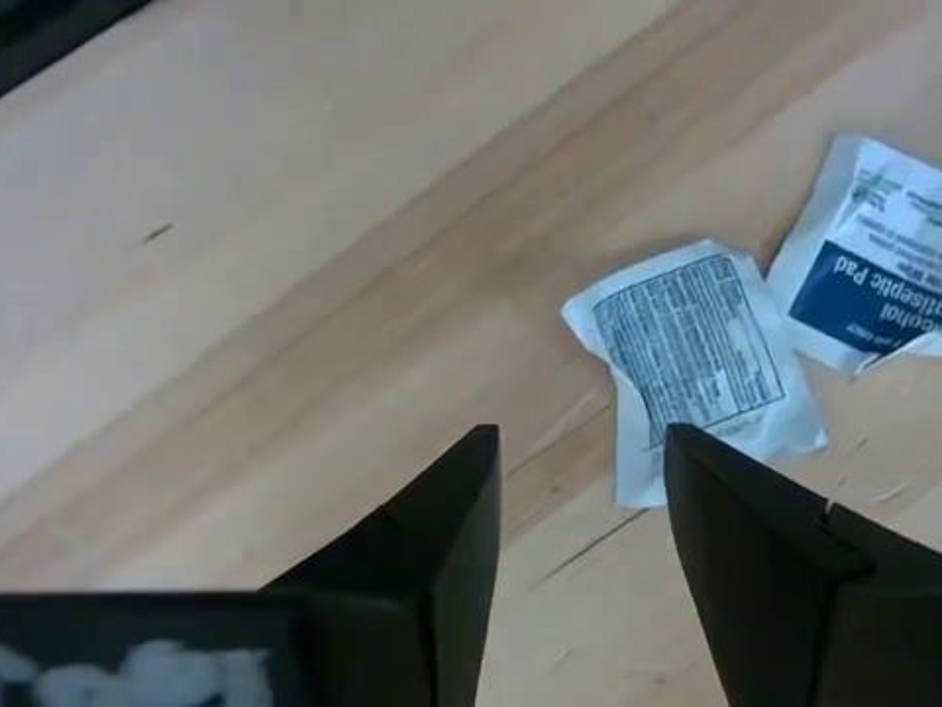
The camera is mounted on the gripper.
**Does the ray from the fingers go within 0.95 cm of the white packet at <678, 321>? (Y/N)**
N

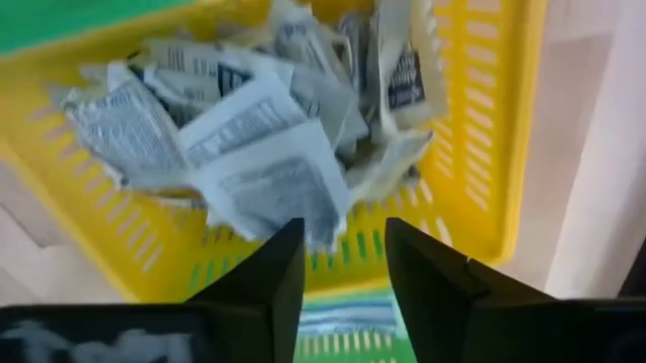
**Does the ray from the fingers go within 4 cm of the yellow bin at <142, 238>? (Y/N)**
N

